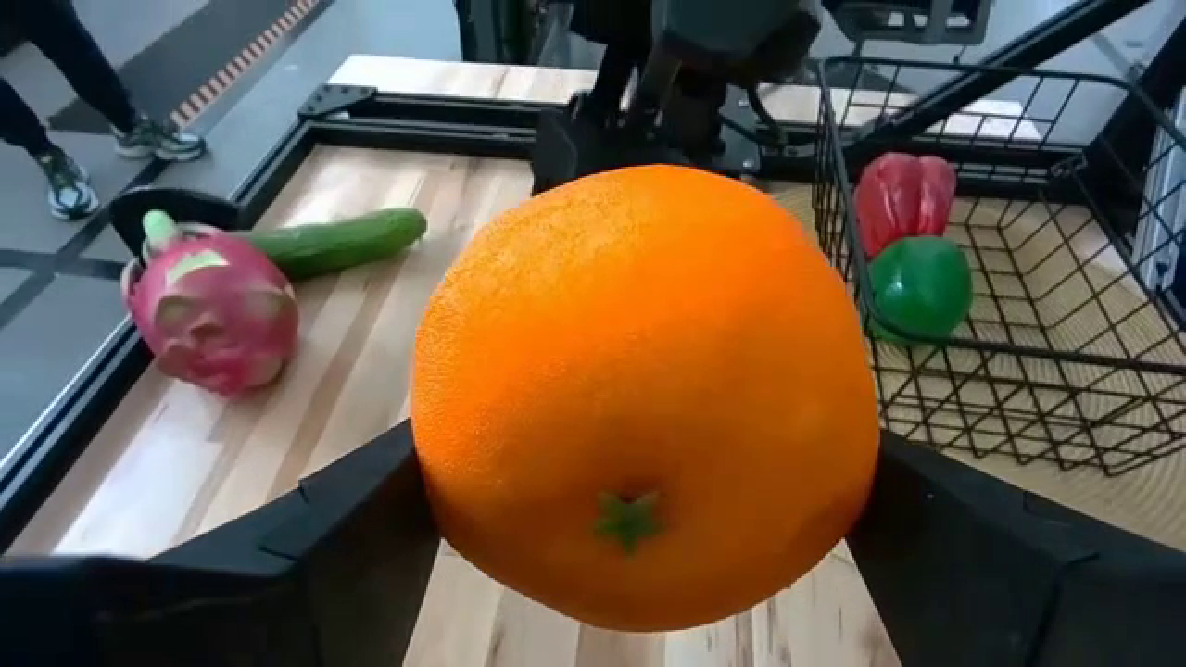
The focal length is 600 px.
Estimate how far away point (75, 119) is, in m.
2.181
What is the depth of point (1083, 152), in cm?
51.4
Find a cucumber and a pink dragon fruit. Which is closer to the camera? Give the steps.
Cucumber: pixel (319, 249), depth ≈ 44.6 cm
Pink dragon fruit: pixel (208, 293), depth ≈ 34.1 cm
Comparison: 34.1 < 44.6
Answer: pink dragon fruit
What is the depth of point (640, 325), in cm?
7.4
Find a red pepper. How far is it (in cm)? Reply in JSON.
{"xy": [908, 184], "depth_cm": 44.0}
